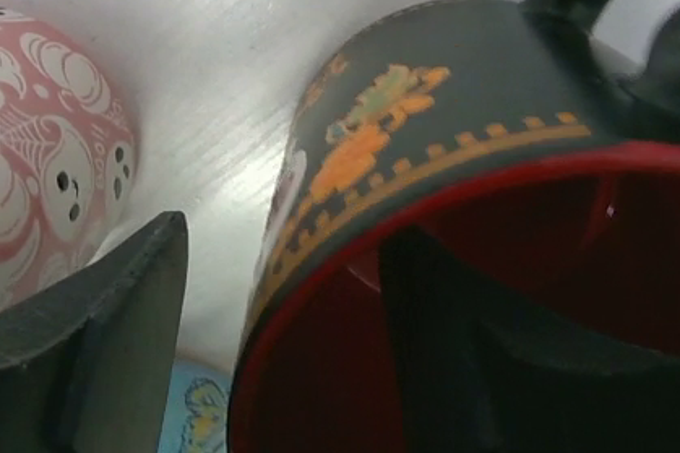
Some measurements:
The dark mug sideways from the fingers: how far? right: 96 millimetres
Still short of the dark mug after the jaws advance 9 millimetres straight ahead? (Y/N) Y
